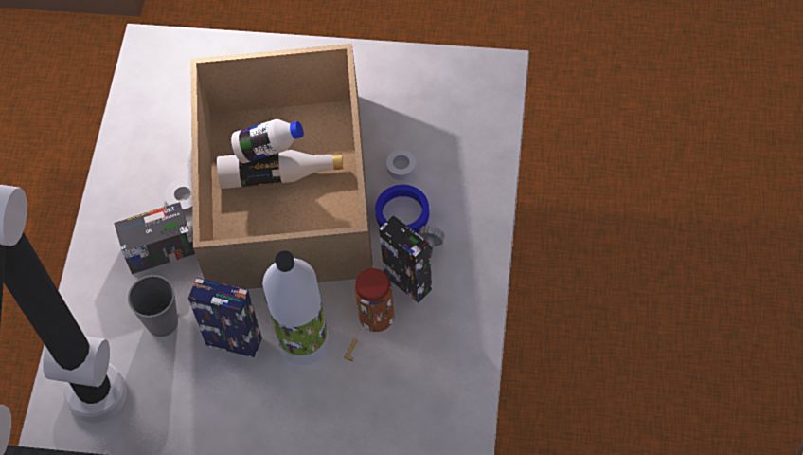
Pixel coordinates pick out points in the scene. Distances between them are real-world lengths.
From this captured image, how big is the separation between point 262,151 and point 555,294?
1009 millimetres

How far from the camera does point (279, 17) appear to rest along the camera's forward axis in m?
3.811

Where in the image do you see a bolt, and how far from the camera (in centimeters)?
[432,236], 261.7 centimeters

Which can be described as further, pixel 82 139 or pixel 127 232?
pixel 82 139

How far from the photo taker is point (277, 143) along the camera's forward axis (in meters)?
2.613

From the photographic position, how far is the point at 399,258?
2501mm

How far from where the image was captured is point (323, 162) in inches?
106.05

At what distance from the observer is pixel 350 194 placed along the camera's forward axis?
2.707m

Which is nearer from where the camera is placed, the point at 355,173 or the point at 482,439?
the point at 482,439

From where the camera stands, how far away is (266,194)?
8.906ft

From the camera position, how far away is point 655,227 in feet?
11.327

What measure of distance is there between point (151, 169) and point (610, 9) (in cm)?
151.3

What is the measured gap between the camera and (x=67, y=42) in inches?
149.60

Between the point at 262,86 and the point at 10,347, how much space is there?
104.7 centimetres

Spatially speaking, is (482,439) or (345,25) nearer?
(482,439)

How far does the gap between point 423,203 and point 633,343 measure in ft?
2.829

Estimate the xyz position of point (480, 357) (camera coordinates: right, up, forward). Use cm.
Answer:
(13.9, -22.8, 253.5)

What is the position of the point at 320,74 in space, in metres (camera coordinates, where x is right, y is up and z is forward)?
(-0.153, 0.289, 2.730)
